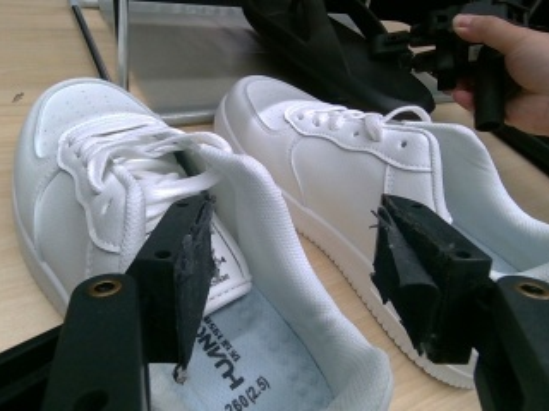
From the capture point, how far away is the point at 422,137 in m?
0.193

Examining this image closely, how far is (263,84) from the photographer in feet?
0.990

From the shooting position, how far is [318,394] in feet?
0.523

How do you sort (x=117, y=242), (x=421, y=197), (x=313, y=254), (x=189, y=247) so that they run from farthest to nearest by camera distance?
(x=313, y=254) → (x=421, y=197) → (x=117, y=242) → (x=189, y=247)

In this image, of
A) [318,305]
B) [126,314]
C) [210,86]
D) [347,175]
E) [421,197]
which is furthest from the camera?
[210,86]

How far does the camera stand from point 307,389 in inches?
6.30

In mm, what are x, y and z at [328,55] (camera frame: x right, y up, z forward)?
(52, 145, 360)

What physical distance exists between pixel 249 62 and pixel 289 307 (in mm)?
349

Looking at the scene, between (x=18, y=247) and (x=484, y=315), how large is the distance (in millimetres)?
236

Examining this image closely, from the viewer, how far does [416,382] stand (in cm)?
21.7

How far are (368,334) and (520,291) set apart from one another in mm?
176

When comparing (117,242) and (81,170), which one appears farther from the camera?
(81,170)

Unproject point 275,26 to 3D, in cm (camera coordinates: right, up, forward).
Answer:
(0.1, 19.4, 40.2)

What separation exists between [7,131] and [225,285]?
0.229 meters

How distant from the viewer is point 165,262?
0.071 m

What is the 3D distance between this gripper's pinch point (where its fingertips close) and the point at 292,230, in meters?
0.041

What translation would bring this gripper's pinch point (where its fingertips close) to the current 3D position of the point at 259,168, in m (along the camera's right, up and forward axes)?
(-0.012, 0.022, 0.034)

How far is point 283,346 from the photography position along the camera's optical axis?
172 mm

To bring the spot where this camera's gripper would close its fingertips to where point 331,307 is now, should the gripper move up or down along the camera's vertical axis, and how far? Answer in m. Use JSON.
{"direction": "down", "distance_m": 0.033}

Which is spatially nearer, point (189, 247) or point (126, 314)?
point (126, 314)

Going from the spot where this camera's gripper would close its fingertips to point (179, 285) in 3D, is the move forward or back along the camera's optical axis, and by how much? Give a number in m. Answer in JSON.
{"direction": "back", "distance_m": 0.039}

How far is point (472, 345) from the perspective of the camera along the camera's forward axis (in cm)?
7.8

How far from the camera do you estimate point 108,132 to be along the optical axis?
0.192 m

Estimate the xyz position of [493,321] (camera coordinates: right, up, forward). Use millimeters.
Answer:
(41, -22, 70)

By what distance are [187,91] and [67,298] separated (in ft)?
0.821

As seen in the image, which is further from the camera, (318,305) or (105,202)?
(318,305)

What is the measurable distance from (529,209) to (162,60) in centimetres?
40.9
